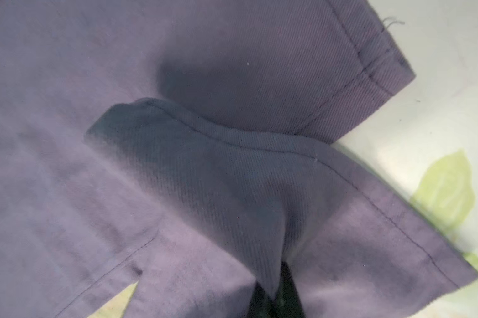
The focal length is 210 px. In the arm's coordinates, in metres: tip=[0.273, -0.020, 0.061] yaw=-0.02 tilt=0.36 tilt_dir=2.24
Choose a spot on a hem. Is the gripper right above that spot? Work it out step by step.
Hem: at (405, 226)
Going straight down, the gripper lands at: (286, 216)
Error right in the picture ~ 0.072 m
Error up in the picture ~ 0.002 m
Picture right, in the arm's axes = (cos(yaw), sin(yaw)) = (cos(-0.02), sin(-0.02)) = (1.000, -0.020)
Picture up, in the arm's axes = (-sin(yaw), cos(yaw)) = (0.020, 1.000)
Move = error right * picture right + error up * picture up = 0.072 * (1.000, -0.020) + 0.002 * (0.020, 1.000) = (0.072, 0.001) m
New position = tip + move = (0.273, -0.020) + (0.072, 0.001) = (0.345, -0.019) m
Length of the move = sqrt(0.072**2 + 0.001**2) = 0.072 m
Lined up (within 0.02 m)? 0.072 >= 0.02, so no
